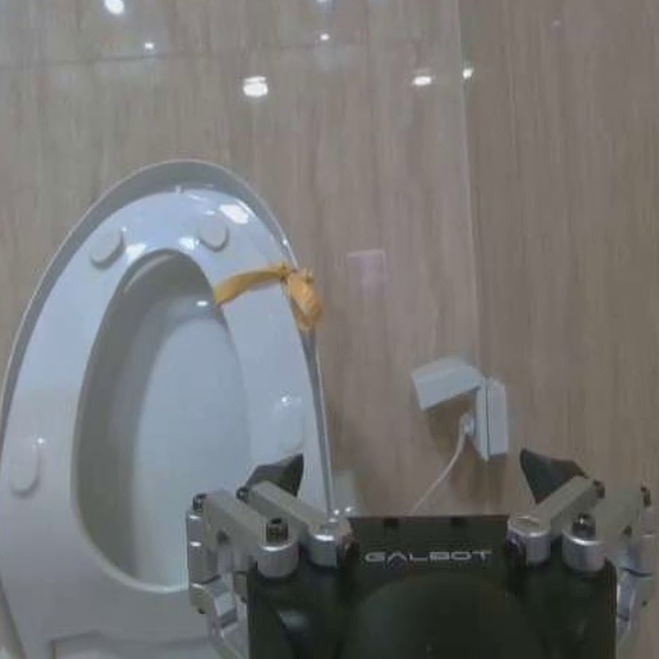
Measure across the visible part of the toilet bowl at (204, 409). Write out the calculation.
Real size ~ 37.4 cm
Edge pixels: (0, 409), (323, 409)
Size in pixels = 323 - 0 = 323 px
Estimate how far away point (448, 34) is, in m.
0.902
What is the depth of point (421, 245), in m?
0.877
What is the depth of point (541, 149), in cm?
62.4
